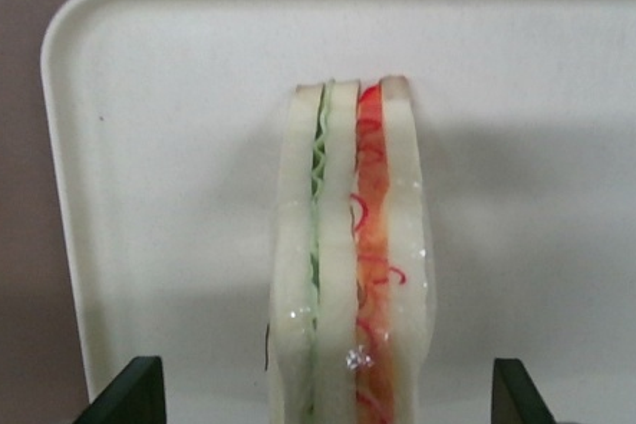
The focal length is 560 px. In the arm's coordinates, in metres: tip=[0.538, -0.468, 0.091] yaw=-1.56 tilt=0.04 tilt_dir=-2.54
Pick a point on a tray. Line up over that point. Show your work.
Tray: at (623, 135)
Spot straight below the gripper: (332, 365)
Offset right in the image ≈ 0.123 m
Offset up in the image ≈ 0.057 m
Image right, in the arm's axes = (cos(yaw), sin(yaw)) = (cos(-1.56), sin(-1.56)) = (0.011, -1.000)
Image up, in the arm's axes = (-sin(yaw), cos(yaw)) = (1.000, 0.011)
Move = offset right × image right + offset up × image up = 0.123 × (0.011, -1.000) + 0.057 × (1.000, 0.011) = (0.058, -0.122) m
New position = tip + move = (0.538, -0.468) + (0.058, -0.122) = (0.596, -0.590) m
Length of the move = √(0.058² + (-0.122)²) = 0.135 m
Lined up already (within 0.02 m)? 0.135 ≥ 0.02, so no
